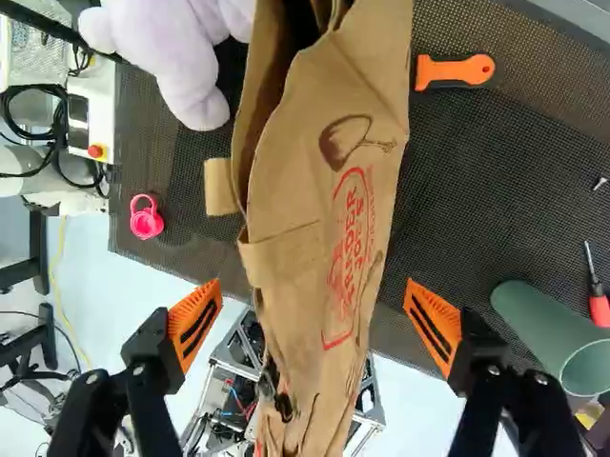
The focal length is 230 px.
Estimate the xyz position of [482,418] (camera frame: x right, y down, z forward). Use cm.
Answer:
(6.5, 6.9, 8.5)

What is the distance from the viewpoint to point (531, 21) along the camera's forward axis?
29.6 cm

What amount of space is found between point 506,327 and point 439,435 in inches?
58.25

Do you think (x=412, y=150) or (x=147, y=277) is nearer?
(x=412, y=150)

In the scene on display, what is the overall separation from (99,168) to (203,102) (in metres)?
0.562

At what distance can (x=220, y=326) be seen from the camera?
1321mm

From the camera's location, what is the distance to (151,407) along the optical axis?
0.089m

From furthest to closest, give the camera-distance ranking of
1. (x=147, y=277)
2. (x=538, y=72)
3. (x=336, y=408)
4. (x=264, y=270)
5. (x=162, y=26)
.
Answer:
(x=147, y=277)
(x=538, y=72)
(x=162, y=26)
(x=336, y=408)
(x=264, y=270)

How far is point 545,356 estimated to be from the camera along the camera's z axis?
292 mm

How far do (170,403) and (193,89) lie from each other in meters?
2.022

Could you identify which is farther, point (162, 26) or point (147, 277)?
point (147, 277)

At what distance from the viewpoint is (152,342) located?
4.56 inches

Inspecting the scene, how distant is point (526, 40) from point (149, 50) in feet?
1.620

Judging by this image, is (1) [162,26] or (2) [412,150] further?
(2) [412,150]

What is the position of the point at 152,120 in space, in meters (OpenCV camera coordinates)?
(-0.283, -0.206, 0.395)

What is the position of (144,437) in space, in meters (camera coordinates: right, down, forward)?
(-0.061, 0.072, 0.079)

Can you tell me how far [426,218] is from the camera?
0.393 m

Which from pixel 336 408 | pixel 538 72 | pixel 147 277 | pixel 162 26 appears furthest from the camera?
pixel 147 277

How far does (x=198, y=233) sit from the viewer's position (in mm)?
452

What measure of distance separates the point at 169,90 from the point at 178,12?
9.0cm

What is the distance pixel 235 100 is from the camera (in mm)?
371

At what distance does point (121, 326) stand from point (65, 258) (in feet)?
1.677

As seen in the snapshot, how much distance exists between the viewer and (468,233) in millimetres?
394
